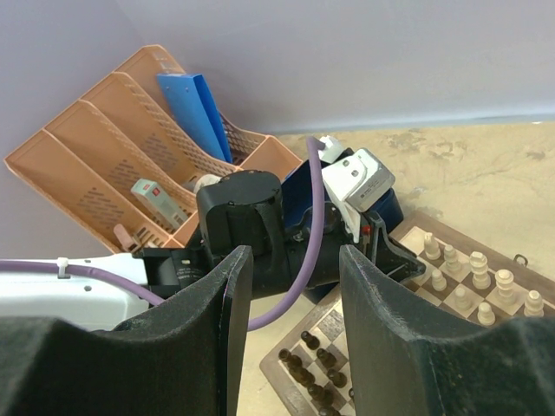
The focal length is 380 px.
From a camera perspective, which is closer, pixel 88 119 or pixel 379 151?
pixel 379 151

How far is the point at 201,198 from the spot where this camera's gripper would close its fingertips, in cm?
17.4

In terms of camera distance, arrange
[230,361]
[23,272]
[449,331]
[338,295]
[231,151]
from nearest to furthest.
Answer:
1. [449,331]
2. [230,361]
3. [23,272]
4. [338,295]
5. [231,151]

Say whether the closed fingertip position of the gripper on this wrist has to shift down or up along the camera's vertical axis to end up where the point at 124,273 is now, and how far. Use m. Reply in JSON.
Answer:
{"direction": "down", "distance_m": 0.035}

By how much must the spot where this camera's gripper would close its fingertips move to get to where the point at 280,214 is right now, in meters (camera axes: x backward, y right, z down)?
(-0.167, -0.004, -0.012)

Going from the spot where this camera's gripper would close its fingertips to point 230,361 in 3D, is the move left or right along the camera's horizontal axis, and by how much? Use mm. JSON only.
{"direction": "left", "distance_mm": 20}

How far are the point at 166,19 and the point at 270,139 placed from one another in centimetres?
34.3

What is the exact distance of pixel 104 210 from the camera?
2.517 ft

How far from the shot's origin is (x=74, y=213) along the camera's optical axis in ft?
2.386

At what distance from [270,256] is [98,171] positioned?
0.533 m

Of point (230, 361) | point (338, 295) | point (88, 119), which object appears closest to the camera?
point (230, 361)

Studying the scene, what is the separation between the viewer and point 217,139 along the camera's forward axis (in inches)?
28.10

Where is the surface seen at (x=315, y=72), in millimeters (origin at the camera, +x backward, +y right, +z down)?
(-695, 70, -250)

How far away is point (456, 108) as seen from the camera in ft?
2.011

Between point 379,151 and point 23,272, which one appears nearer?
point 23,272

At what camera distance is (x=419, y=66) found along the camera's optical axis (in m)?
0.590

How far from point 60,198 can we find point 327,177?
0.584m

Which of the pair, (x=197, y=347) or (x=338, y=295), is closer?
(x=197, y=347)

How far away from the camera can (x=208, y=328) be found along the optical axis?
0.078 metres

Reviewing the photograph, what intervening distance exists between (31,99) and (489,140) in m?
0.770

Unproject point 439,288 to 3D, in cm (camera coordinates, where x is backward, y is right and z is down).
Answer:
(-40.9, 18.1, 9.0)

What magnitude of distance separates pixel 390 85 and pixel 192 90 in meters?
0.346

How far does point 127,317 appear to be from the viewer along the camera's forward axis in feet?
0.966

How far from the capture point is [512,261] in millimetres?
392

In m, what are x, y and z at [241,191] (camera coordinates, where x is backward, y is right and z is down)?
(-0.307, -0.029, -0.013)

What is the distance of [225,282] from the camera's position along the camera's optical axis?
103mm

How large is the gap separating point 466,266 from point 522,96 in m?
0.312
